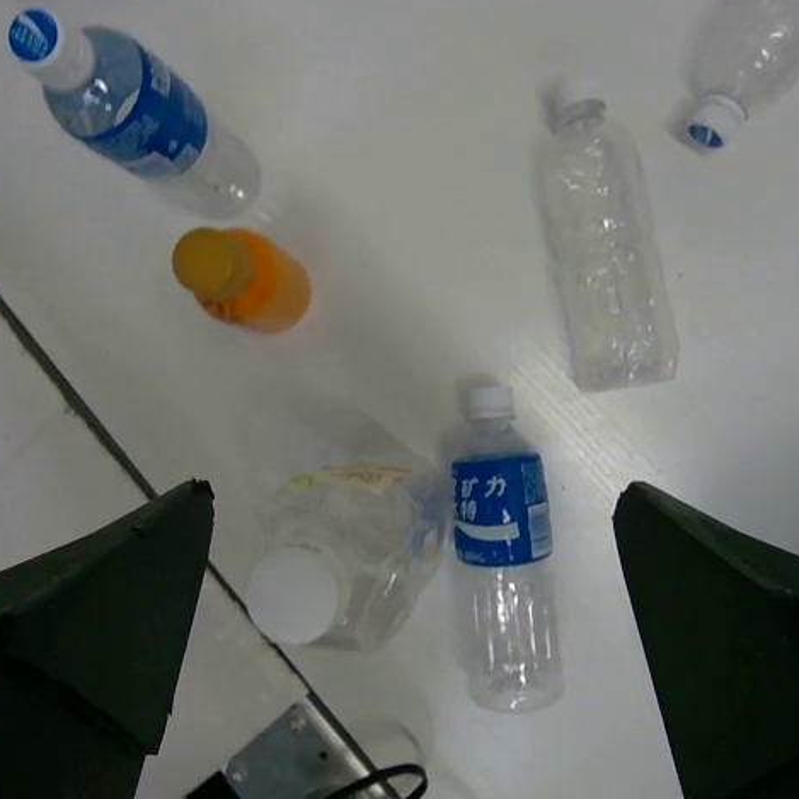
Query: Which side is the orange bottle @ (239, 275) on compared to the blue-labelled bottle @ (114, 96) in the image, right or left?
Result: Right.
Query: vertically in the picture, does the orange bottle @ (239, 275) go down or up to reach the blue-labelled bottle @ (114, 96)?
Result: Up.
